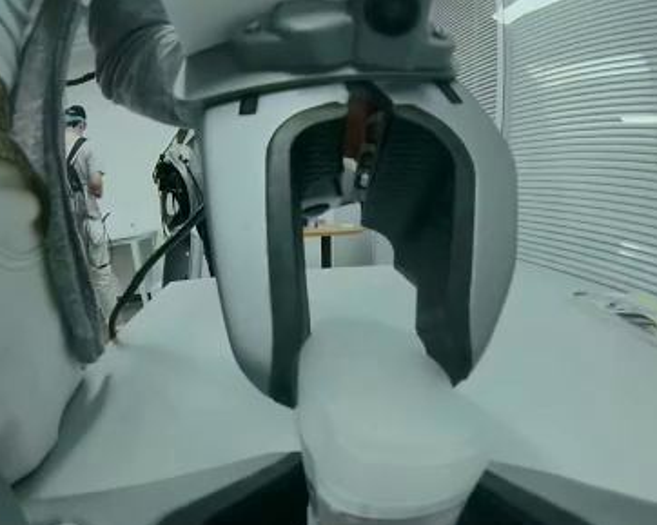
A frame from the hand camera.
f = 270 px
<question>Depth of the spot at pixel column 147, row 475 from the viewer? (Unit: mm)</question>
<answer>about 117 millimeters</answer>
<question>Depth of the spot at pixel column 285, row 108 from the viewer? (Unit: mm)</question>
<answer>about 107 millimeters</answer>
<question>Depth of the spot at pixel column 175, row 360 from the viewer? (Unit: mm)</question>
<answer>about 249 millimeters</answer>
